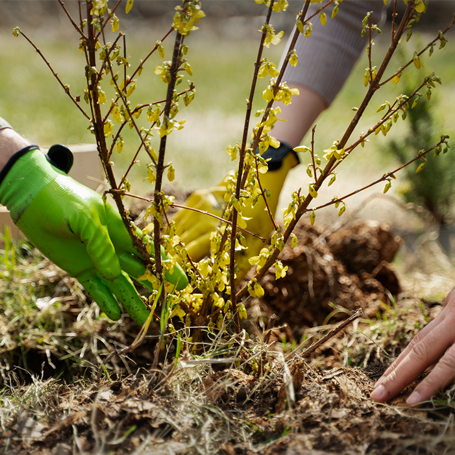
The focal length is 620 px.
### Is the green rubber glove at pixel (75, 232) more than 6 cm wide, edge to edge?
yes

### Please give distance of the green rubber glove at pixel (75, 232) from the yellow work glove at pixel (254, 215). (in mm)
The distance is about 186 mm.

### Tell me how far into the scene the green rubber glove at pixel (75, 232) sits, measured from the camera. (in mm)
586 mm from the camera.

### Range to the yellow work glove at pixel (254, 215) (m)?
0.656 m.

